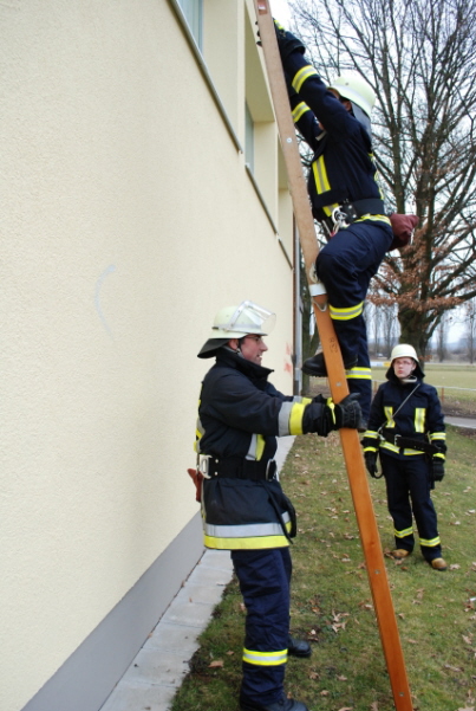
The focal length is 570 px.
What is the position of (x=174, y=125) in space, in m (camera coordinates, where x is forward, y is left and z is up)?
(3.88, 0.44, 1.57)

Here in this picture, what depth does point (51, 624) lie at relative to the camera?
89.1 inches

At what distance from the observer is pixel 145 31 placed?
3.33 metres

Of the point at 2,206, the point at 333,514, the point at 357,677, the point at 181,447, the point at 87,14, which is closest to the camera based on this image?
the point at 2,206

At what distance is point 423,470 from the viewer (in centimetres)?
514

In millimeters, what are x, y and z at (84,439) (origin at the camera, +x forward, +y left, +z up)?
(2557, 694, -379)

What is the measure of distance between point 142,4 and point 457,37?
54.2 ft

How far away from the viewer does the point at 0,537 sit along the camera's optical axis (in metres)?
1.93

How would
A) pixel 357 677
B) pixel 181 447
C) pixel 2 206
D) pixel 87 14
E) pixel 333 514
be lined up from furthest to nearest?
1. pixel 333 514
2. pixel 181 447
3. pixel 357 677
4. pixel 87 14
5. pixel 2 206

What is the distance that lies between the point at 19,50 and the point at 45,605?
2.06m

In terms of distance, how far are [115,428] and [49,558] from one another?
79 centimetres

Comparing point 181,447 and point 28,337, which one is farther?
point 181,447

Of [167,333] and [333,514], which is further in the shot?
[333,514]

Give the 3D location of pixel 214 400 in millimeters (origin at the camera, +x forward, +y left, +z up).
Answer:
(2854, 119, -226)

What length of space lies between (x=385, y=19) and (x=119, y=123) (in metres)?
18.3

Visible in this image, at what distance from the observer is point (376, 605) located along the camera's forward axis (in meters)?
2.84

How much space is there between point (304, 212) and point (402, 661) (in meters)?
2.31

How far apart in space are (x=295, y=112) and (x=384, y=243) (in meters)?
0.92

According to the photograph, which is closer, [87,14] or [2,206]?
[2,206]

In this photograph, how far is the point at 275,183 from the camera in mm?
10953

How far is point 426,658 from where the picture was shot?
3.59m

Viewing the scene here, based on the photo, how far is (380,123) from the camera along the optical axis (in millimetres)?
18938

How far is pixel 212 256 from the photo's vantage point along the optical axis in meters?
5.05
